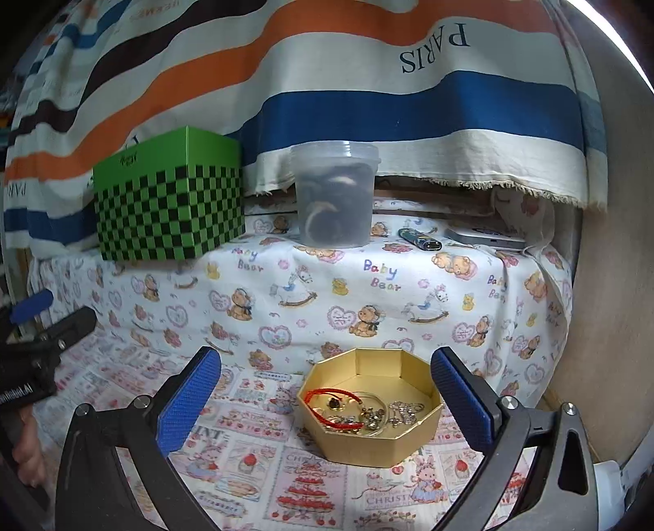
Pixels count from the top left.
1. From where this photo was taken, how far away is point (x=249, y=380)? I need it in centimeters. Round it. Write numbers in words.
Twenty-five centimetres
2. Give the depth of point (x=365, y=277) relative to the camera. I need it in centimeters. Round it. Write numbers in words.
Twenty-two centimetres
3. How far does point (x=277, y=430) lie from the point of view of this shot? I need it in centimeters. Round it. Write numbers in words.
Nineteen centimetres
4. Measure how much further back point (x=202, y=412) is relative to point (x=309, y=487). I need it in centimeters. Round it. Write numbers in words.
Seven centimetres
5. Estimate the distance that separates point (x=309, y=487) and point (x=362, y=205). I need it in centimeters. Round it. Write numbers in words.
Twenty-five centimetres
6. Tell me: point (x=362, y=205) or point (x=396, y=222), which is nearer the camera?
Point (x=362, y=205)
